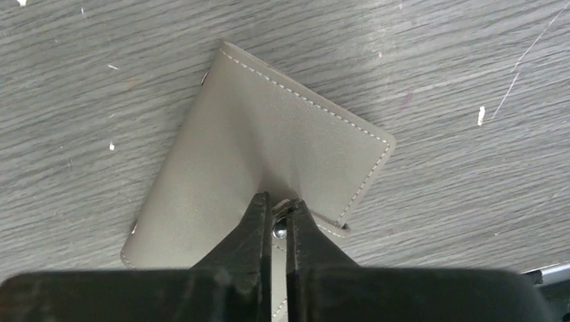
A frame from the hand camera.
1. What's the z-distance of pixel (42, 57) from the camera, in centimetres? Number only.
14.2
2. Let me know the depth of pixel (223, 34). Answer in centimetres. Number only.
14.3
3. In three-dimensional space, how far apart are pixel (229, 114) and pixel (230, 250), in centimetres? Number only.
6.7
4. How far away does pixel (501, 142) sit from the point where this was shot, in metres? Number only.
0.166
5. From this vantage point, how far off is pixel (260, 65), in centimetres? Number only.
13.9
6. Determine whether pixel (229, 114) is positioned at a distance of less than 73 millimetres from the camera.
no
